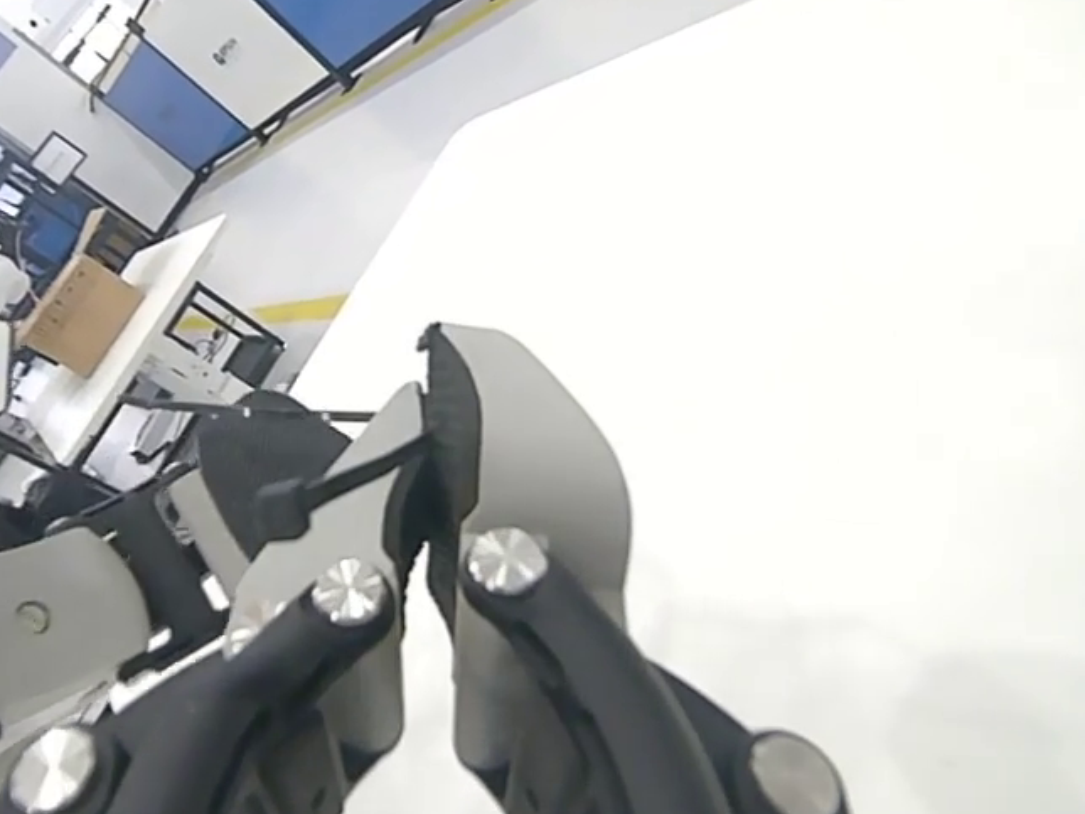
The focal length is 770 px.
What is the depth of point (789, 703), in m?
0.229
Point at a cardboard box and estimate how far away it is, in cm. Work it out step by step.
Location: (83, 312)
Edges: (52, 358), (110, 271)
Size in pixels = sqrt((110 - 52)^2 + (358 - 271)^2) = 105 px
True size ≈ 22.5 cm
Depth = focal length * true size / size in pixels = 770 * 22.5 / 105 = 165.0 cm
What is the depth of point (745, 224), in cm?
35.8
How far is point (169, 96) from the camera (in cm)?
461.6
